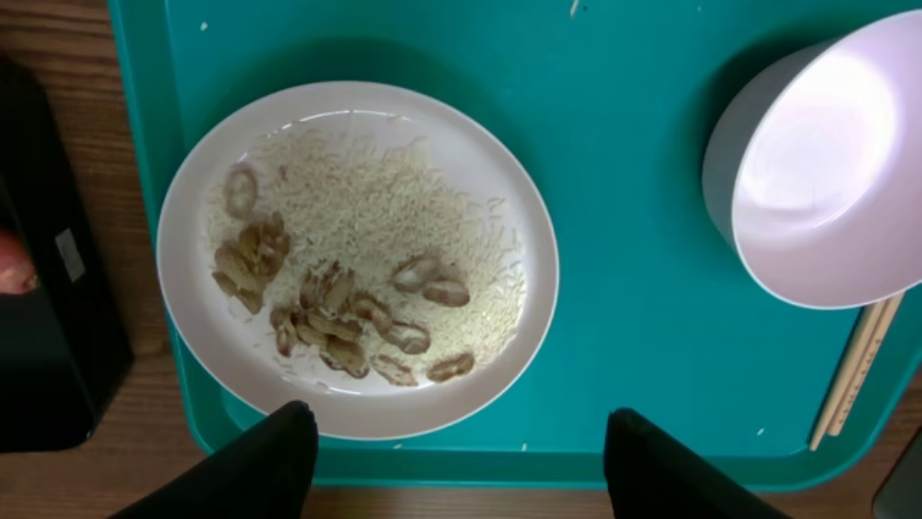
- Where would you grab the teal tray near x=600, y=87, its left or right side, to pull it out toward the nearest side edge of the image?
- Right.
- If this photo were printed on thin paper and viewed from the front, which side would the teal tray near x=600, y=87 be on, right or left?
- Right.
